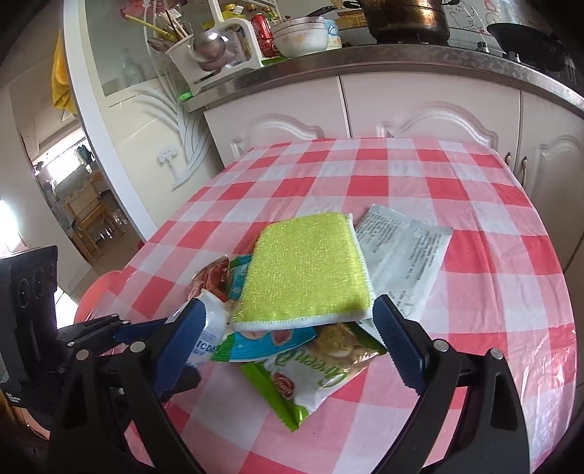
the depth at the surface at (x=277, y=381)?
about 4.6 in
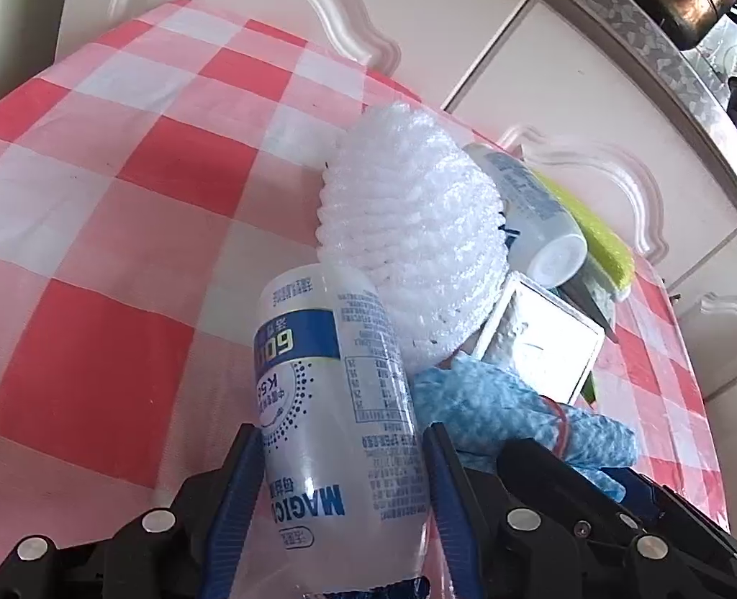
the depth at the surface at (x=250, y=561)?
about 4.2 in
